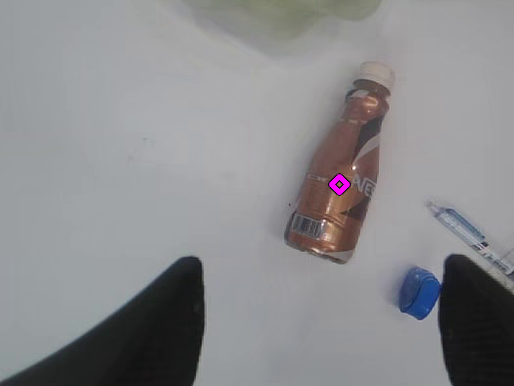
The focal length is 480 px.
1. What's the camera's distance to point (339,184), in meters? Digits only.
0.365
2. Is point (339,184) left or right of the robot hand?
right
